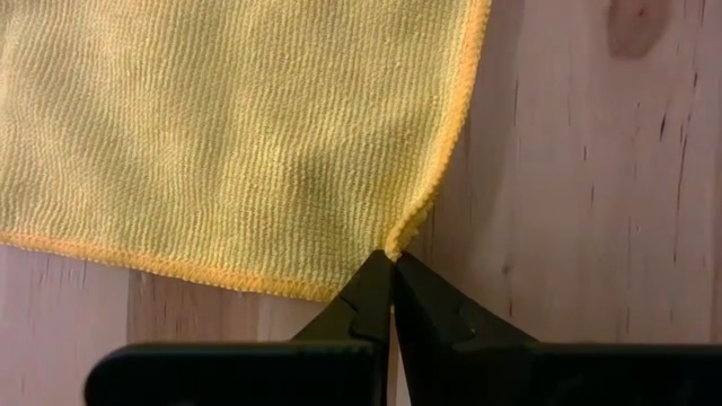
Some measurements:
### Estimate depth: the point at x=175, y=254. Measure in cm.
11.0 centimeters

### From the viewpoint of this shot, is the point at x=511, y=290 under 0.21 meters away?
Yes

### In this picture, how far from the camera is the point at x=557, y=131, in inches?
4.1 inches

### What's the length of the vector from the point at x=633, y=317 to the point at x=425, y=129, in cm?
8.0 centimeters

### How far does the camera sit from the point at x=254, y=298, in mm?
110 millimeters

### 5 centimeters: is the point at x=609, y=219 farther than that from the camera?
Yes

